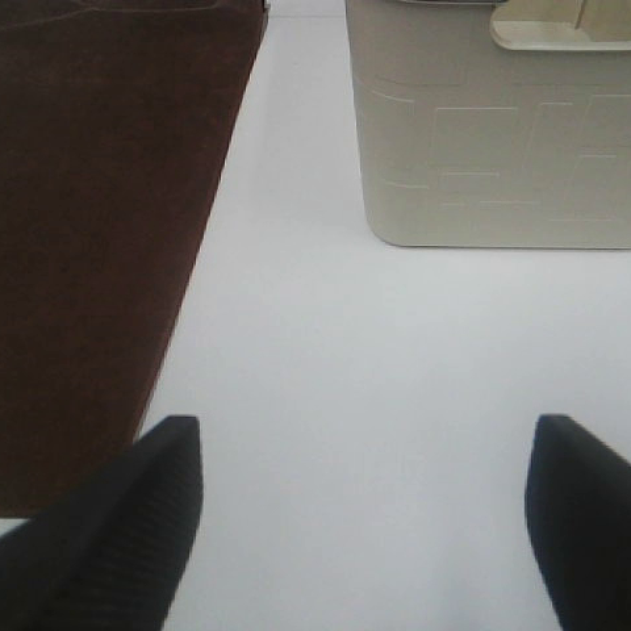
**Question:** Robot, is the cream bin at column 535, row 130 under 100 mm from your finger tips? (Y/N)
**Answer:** N

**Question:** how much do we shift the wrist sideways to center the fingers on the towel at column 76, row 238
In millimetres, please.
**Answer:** left: 199 mm

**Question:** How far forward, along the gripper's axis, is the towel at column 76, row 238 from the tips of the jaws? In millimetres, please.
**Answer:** 362 mm

